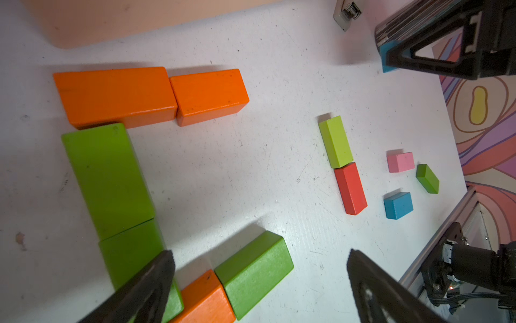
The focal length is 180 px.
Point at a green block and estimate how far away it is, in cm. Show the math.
Position in the image: (254, 271)
Opposite edges: (226, 294), (288, 249)
Span in the image = √((288 - 226)² + (294 - 249)²) = 77 px
True span ≈ 5.9 cm
Depth = focal length × true span / span in the image = 180 × 5.9 / 77 = 13.8 cm
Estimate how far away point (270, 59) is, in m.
0.208
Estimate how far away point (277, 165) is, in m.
0.196
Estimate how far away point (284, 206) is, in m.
0.194
